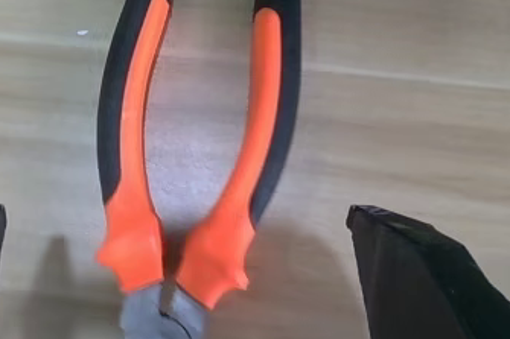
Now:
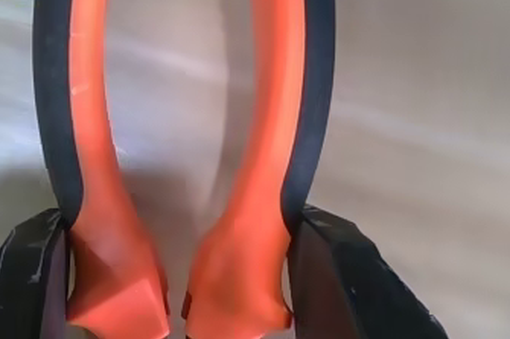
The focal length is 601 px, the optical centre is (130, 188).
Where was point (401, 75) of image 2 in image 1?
[344, 41]
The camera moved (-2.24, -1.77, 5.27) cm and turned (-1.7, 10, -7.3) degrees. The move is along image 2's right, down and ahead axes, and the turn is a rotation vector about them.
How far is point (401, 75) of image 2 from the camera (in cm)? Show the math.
Same point in image 1: (344, 41)
Lens distortion: small
With the camera's turn undone = (344, 41) rotated by (1.7, -10, 7.3) degrees = (250, 50)
Parallax in x = 250 − 401 = -151 px
Pixels from centre = 250 − 130 = 120 px
Depth = (focal length × move right − pixels from centre × move ahead) / parallax = (601 × (-2.24) − 120 × 5.27) / (-151) = (-1346.24 − 632.4) / (-151) = -1978.64 / (-151) = 13.1 cm
